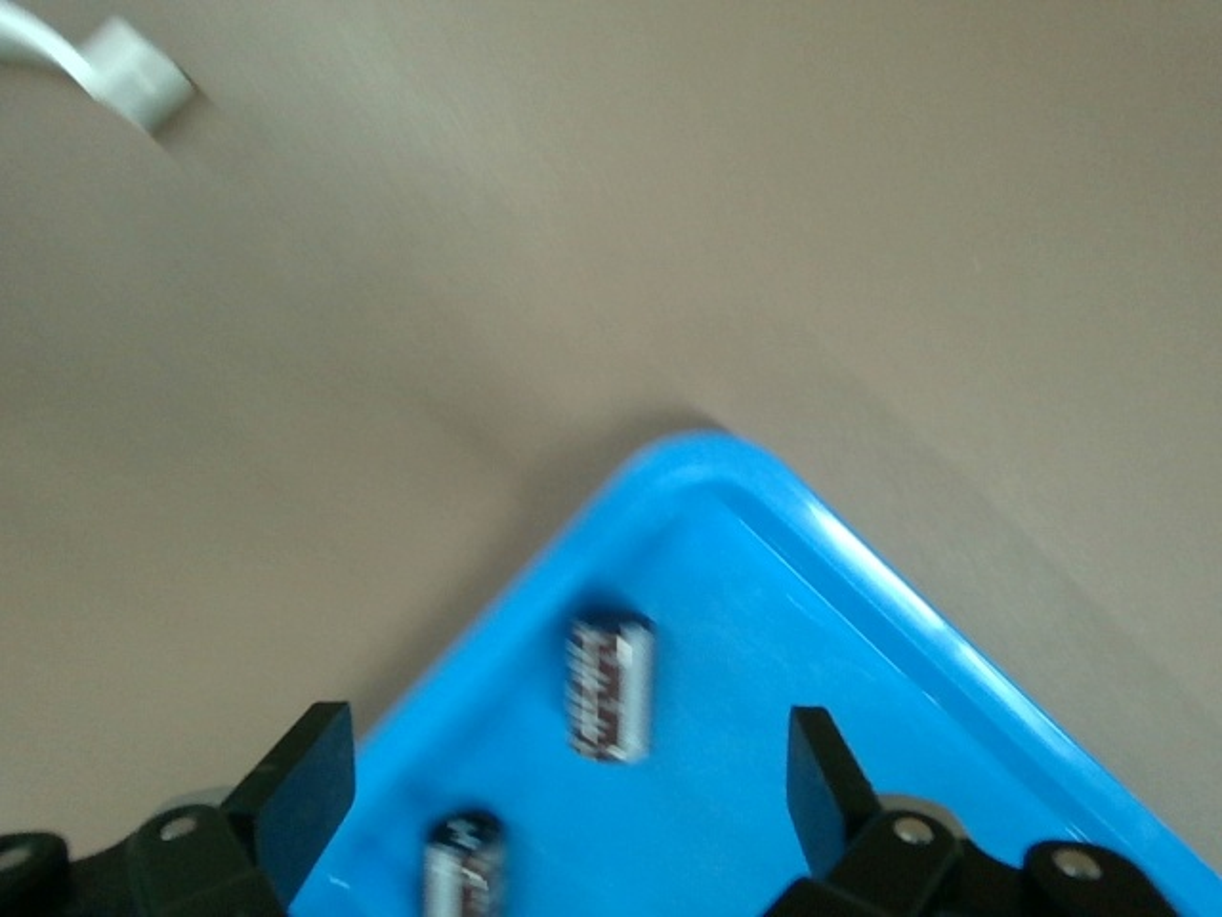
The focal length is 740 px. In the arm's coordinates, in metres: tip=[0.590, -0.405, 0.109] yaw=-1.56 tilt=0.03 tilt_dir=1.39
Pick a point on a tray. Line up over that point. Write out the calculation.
Tray: at (821, 516)
Spot straight below the gripper: (593, 635)
Gap right in the picture ≈ 0.073 m
Gap up in the picture ≈ 0.039 m
Picture right, in the arm's axes = (cos(yaw), sin(yaw)) = (cos(-1.56), sin(-1.56)) = (0.011, -1.000)
Picture up, in the arm's axes = (-sin(yaw), cos(yaw)) = (1.000, 0.011)
Move = gap right × picture right + gap up × picture up = 0.073 × (0.011, -1.000) + 0.039 × (1.000, 0.011) = (0.040, -0.073) m
Target = tip + move = (0.590, -0.405) + (0.040, -0.073) = (0.630, -0.478) m
Distance to move = √(0.040² + (-0.073)²) = 0.083 m
Already lined up (within 0.02 m)? 0.083 ≥ 0.02, so no
